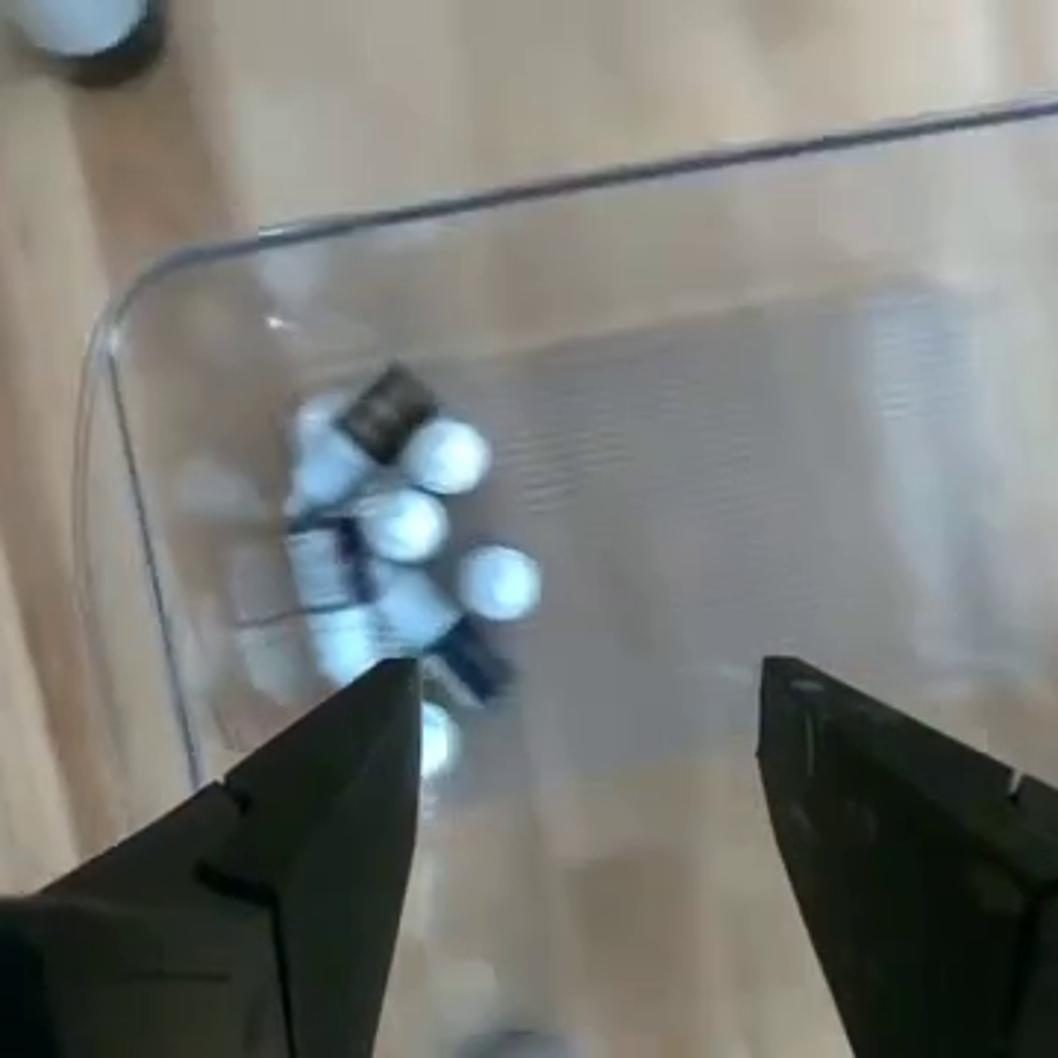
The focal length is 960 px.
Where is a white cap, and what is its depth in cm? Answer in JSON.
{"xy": [498, 589], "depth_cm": 24.0}
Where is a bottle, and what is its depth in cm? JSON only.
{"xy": [104, 60], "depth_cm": 25.3}
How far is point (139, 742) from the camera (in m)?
0.264
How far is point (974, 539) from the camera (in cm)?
27.6
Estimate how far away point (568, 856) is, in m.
0.273
